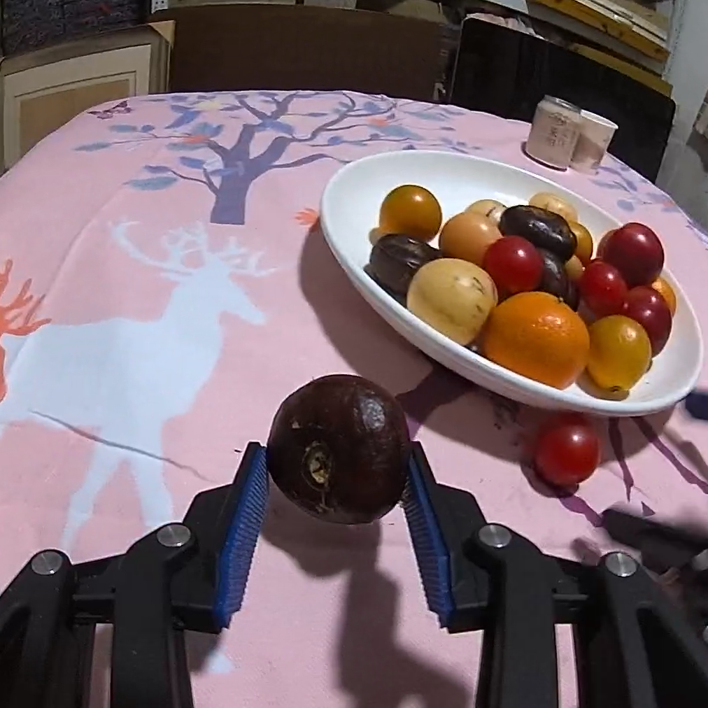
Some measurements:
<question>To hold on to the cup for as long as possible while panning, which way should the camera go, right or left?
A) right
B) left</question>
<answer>A) right</answer>
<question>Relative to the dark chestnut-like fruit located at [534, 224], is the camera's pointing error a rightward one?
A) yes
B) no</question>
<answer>B) no</answer>
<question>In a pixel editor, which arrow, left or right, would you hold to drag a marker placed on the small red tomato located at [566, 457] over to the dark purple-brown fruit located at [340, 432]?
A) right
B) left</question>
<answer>B) left</answer>
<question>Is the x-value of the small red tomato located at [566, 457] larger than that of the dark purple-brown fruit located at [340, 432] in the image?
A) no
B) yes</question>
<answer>B) yes</answer>
